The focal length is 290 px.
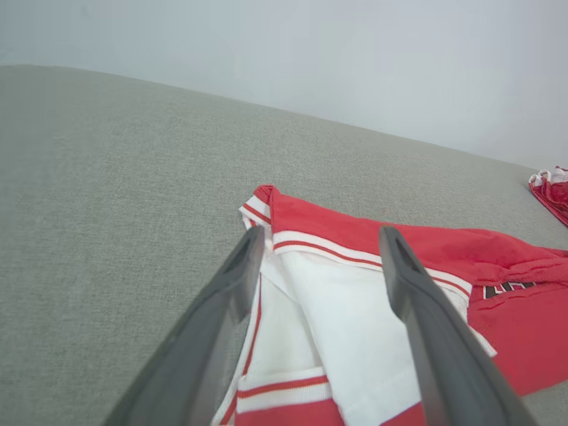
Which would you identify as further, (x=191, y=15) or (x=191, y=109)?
(x=191, y=15)

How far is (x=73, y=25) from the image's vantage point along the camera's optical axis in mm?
472

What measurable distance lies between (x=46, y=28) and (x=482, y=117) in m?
0.865

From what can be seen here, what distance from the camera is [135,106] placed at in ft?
1.059

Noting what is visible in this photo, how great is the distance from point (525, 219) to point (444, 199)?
0.135 metres

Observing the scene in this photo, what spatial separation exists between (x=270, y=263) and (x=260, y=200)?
0.058 m

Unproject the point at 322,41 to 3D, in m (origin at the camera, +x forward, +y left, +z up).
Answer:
(0.501, -0.068, 0.309)

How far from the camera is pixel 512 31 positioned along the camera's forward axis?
19.32 inches

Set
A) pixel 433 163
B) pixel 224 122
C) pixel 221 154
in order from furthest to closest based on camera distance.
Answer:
pixel 433 163, pixel 224 122, pixel 221 154

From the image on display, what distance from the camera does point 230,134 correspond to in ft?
1.047

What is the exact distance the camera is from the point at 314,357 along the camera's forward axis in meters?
0.163

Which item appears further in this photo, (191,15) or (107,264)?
(191,15)

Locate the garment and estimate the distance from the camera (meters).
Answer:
[532, 319], 0.224 meters

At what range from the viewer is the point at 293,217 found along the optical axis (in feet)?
0.693

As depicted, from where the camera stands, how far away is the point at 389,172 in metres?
0.335

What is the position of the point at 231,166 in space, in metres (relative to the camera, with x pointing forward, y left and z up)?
(0.276, 0.049, 0.044)

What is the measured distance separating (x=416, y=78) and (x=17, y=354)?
665 millimetres

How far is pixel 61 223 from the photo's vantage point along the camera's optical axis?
20.3 centimetres
